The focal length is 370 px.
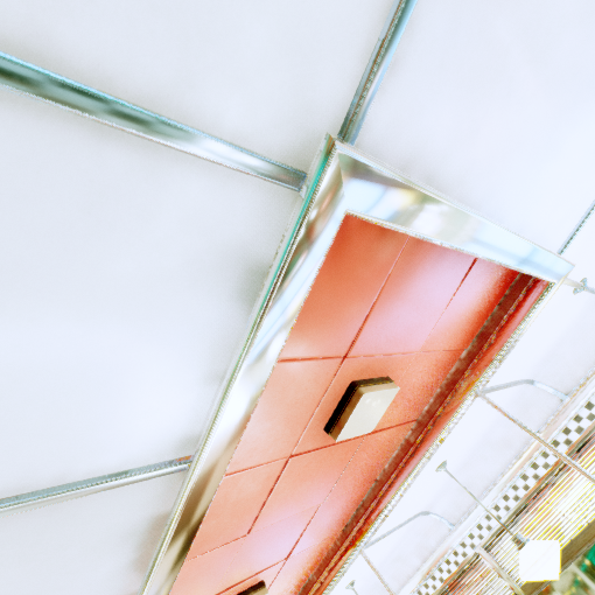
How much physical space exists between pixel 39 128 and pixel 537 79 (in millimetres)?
1466

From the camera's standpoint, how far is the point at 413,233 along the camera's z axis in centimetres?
120

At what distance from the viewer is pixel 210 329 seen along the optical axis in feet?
3.36

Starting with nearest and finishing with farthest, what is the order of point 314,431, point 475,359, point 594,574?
1. point 314,431
2. point 475,359
3. point 594,574

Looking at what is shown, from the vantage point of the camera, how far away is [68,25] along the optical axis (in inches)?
21.7

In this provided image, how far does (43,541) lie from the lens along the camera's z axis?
41.7 inches

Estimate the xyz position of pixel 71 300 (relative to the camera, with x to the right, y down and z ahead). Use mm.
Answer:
(-475, 7, 755)

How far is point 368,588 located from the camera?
4.98 meters

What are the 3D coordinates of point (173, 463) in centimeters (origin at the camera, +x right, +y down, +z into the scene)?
(-42, 56, 120)

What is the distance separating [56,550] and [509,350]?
8.56ft

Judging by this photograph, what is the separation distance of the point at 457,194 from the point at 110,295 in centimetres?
121

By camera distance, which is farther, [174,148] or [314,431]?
[314,431]

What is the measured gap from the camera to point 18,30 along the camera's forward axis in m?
0.52

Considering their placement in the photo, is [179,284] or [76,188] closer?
[76,188]

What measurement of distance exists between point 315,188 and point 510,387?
3518mm

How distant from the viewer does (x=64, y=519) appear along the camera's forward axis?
3.49 ft

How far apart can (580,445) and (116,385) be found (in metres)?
4.42

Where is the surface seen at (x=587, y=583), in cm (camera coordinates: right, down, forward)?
(276, 275, 365)

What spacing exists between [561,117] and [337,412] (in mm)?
1587

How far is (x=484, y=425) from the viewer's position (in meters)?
3.84

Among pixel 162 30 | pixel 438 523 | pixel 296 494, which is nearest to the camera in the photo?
pixel 162 30

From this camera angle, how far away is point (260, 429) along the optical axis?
5.44ft

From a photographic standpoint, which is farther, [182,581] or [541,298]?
[541,298]
